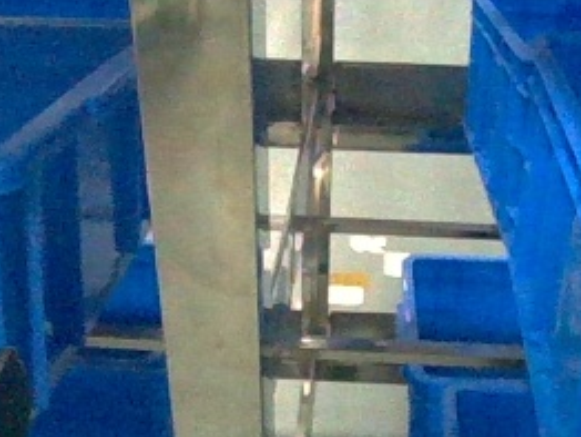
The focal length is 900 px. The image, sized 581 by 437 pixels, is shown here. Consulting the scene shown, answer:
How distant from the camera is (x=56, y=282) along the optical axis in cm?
52.0

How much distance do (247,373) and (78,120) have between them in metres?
0.220

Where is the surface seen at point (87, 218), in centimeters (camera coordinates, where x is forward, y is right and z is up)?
(56.2, -12.5, 0.0)

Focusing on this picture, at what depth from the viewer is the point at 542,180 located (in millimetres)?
523

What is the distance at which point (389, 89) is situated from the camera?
3.668 feet

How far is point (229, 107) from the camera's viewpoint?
29.1cm

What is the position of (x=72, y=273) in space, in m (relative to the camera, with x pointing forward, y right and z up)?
(0.543, -0.130, -0.033)

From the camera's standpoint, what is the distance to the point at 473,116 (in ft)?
2.964

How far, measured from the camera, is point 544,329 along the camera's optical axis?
1.627 ft

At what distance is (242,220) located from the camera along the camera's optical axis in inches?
12.40

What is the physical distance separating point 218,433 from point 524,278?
26.4cm

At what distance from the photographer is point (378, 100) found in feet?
3.689

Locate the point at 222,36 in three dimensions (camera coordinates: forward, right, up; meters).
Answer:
(0.278, -0.021, 0.057)

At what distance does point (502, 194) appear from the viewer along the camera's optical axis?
2.255 ft
